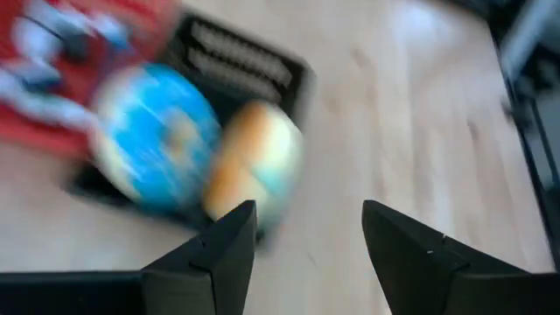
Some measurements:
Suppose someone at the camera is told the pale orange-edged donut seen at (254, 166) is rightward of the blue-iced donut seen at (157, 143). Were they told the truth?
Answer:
yes
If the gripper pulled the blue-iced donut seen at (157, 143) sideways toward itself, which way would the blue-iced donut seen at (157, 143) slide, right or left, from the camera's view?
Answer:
right
